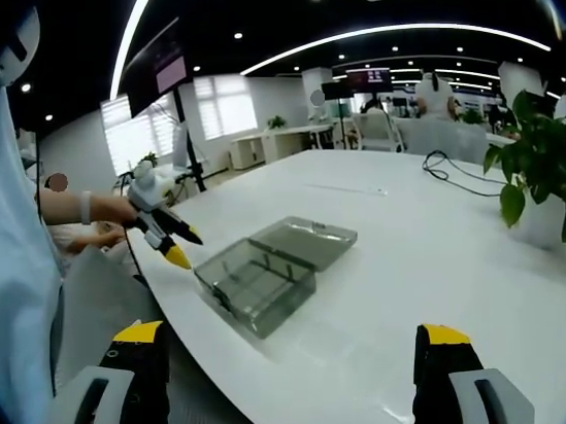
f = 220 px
Prompt: What is the depth separation between pixel (248, 222) and pixel (271, 59), the farther of the two?
Response: 381.0 centimeters

Prompt: In three-dimensional space, how far apart are pixel (248, 222) and pixel (437, 78)?
Response: 227.4 centimeters

Prompt: the depth at pixel (341, 250)?
Response: 32.3 centimeters

Prompt: how far apart pixel (294, 333) and pixel (341, 250)
Response: 14.7 centimeters

Prompt: What's the length of the vector from pixel (396, 319) to pixel (253, 173)?
Response: 96.5 centimeters

